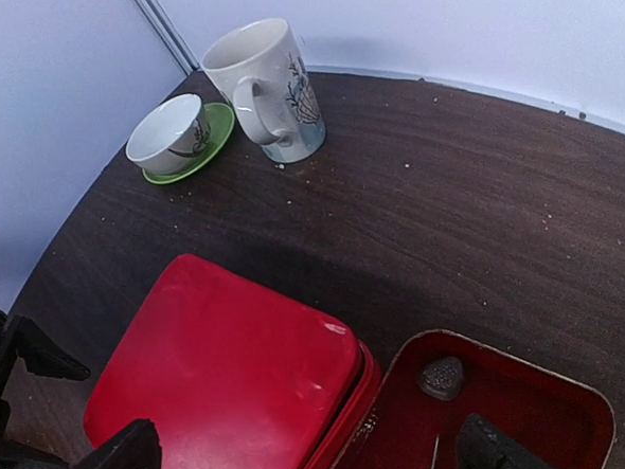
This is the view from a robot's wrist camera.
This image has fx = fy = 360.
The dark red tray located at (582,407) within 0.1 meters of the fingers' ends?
No.
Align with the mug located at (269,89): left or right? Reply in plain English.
The mug located at (269,89)? left.
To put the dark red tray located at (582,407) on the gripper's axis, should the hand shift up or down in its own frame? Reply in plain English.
Shift down.
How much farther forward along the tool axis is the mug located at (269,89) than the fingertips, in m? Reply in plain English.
Something like 0.268 meters.
